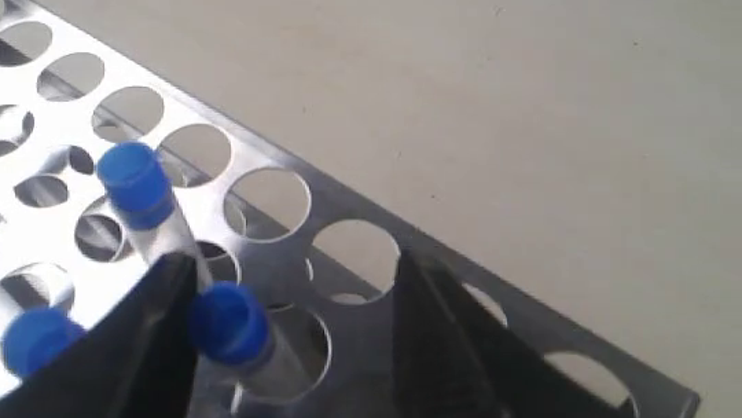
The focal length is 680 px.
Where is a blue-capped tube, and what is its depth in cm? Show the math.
Pixel: (135, 182)
Endpoints: (127, 232), (178, 207)
Span in the image = √((178 - 127)² + (232 - 207)²) = 57 px
Real span ≈ 1.1 cm
Depth = focal length · real span / span in the image = 680 · 1.1 / 57 = 13.1 cm
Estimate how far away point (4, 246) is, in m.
0.165
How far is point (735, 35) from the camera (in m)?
0.322
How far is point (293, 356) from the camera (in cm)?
14.0
